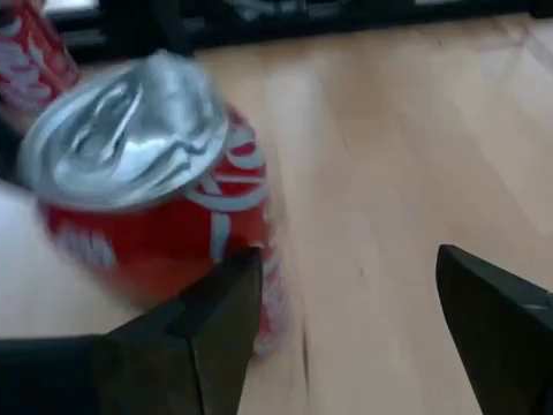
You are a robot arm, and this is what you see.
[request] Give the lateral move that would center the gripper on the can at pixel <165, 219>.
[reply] Left 4.8 centimetres
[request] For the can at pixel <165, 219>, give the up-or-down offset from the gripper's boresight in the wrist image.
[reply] Up 1.9 centimetres
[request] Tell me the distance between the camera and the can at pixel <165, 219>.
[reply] ~9.4 centimetres
